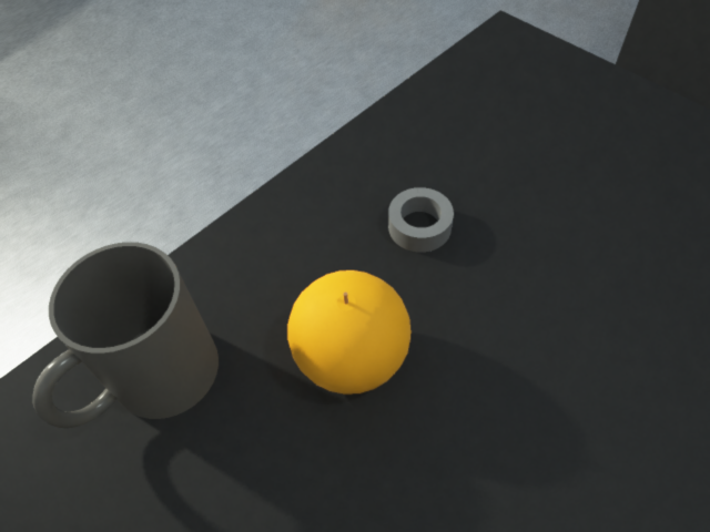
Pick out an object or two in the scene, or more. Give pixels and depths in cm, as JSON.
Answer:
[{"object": "mug", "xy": [117, 315], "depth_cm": 41.9}]

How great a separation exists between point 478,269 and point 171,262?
232 millimetres

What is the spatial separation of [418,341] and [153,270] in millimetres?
188

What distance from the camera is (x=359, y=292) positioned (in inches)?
14.94

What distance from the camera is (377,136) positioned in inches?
22.02

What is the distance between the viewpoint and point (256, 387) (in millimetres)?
425

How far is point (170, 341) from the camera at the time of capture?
35.6 cm

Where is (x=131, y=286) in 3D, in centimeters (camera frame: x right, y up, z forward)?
(-14.9, -1.4, 40.8)

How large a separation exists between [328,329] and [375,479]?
102mm

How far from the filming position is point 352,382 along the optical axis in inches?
14.84

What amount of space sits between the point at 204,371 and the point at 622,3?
2.00 meters

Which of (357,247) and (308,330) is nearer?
(308,330)

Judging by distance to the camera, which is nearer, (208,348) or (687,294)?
(208,348)

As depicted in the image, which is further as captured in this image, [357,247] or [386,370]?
[357,247]

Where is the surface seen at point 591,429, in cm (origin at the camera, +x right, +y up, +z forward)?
(15.4, -10.7, 39.9)

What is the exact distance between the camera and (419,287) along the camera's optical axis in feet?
1.53

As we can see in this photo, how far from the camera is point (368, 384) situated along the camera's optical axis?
382mm

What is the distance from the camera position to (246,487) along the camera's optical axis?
38.7 centimetres
